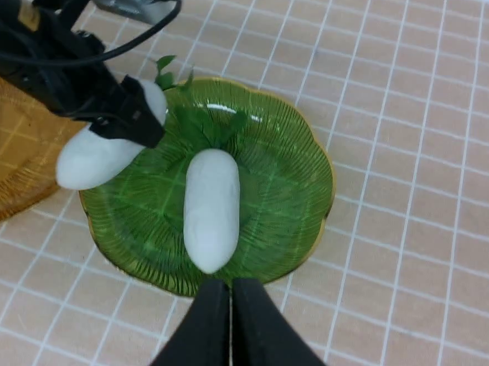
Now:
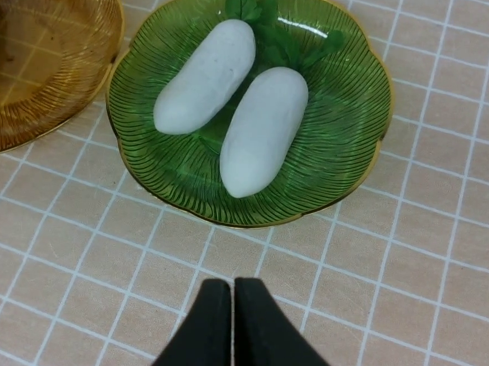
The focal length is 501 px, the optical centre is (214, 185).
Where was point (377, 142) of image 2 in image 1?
[323, 219]
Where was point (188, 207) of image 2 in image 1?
[153, 280]
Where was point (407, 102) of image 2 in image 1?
[349, 183]
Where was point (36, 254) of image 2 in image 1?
[5, 327]
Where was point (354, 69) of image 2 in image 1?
[302, 155]
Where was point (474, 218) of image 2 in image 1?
[411, 287]
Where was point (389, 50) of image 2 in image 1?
[332, 138]
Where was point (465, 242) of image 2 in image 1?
[403, 311]
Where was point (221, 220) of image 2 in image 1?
[183, 292]
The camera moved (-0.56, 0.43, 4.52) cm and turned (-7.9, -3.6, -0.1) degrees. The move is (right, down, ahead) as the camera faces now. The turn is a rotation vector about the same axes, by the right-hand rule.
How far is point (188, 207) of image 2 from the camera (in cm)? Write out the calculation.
In image 1: (153, 280)
Lens distortion: small
Corrected for the turn = (153, 280) rotated by (7.9, 3.6, 0.1) degrees = (185, 209)
Disparity in x = 185 - 188 = -3 px, too small to triangulate
Estimated depth ~ 42.7 cm
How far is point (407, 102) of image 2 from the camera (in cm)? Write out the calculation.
In image 1: (349, 183)
Lens distortion: small
Corrected for the turn = (349, 183) rotated by (7.9, 3.6, 0.1) degrees = (385, 113)
Disparity in x = 385 - 407 = -22 px
Pixels from centre = 385 - 214 = 171 px
Depth = (focal length * move right - pixels from centre * move ahead) / disparity = (501 * (-0.56) - 171 * 4.52) / (-22) = (-280.56 - 772.92) / (-22) = -1053.48 / (-22) = 47.9 cm
